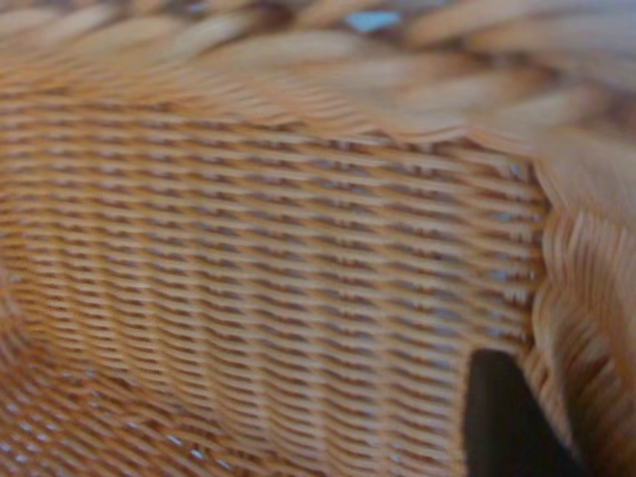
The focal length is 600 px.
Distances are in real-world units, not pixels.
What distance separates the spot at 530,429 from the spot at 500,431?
0.2 inches

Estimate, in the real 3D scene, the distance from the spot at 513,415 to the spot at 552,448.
0.4 inches

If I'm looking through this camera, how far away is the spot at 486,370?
4.5 inches

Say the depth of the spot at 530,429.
3.7 inches

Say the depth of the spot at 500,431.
3.7 inches

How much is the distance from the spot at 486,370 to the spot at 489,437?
0.8 inches

